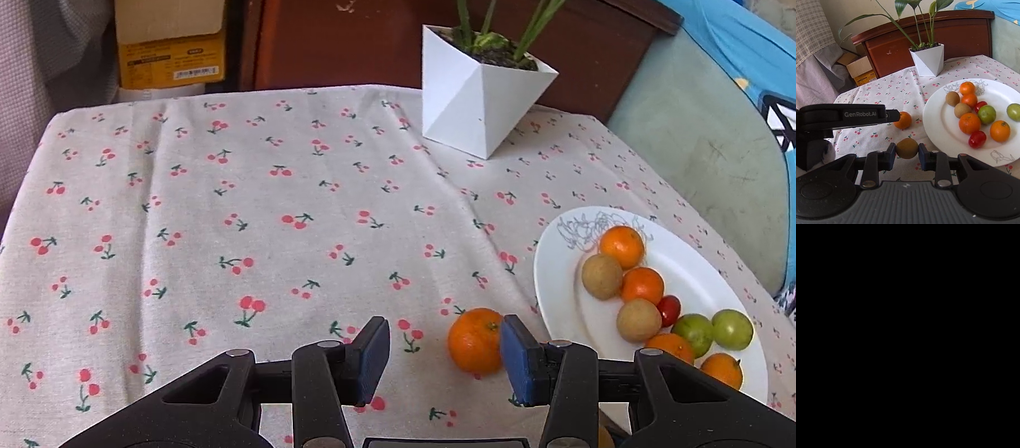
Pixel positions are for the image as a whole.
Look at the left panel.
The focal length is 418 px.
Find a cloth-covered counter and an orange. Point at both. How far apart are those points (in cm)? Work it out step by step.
Cloth-covered counter: at (224, 202), depth ≈ 21.1 cm
Orange: at (475, 341), depth ≈ 17.8 cm
Offset across the image ≈ 15.2 cm
Depth offset = 21.1 − 17.8 = 3.3 cm
Straight-line distance = √(offset across the image² + depth offset²) = √(15.2² + 3.3²) = 15.6 cm
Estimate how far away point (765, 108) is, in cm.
34.4
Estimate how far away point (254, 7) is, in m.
0.260
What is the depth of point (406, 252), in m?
0.233
